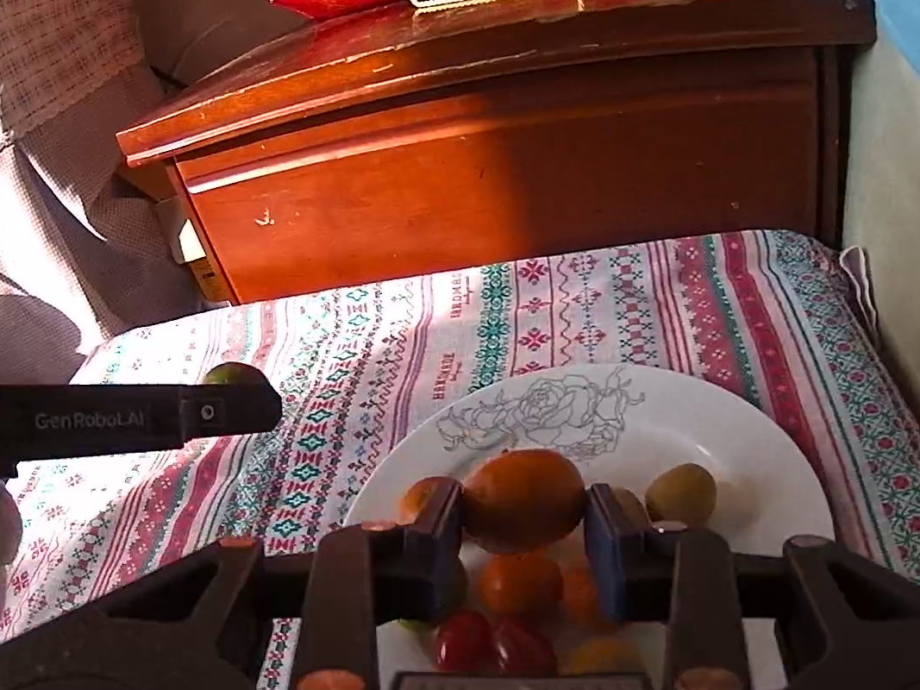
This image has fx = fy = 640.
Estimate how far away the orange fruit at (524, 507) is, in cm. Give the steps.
Physical span ≈ 2.2 cm
Opposite edges: (519, 449), (529, 551)
Apparent span = √((529 - 519)² + (551 - 449)²) = 102 px
Depth = focal length · physical span / apparent span = 640 · 2.2 / 102 = 13.8 cm
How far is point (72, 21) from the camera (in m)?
0.500
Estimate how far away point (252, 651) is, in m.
0.072
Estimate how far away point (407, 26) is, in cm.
38.0
